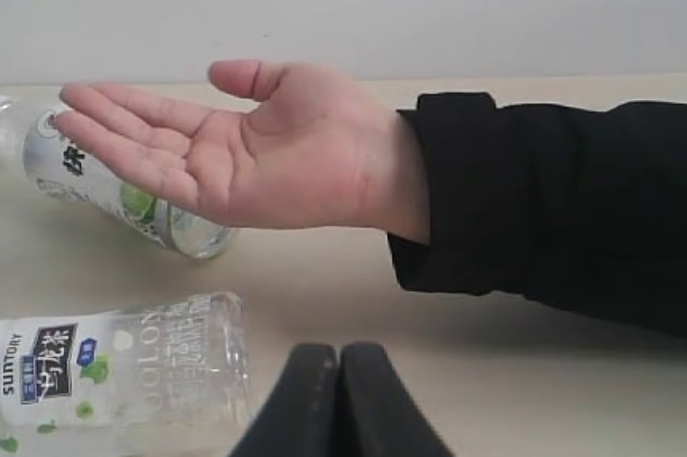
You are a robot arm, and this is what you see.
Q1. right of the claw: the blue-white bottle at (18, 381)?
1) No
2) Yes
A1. 1) No

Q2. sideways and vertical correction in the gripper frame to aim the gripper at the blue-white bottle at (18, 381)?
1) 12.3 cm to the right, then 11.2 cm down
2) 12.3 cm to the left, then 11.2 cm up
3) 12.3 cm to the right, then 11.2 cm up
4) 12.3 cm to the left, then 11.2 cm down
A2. 4) 12.3 cm to the left, then 11.2 cm down

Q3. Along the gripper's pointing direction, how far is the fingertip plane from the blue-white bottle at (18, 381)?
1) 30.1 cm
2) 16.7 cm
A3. 2) 16.7 cm

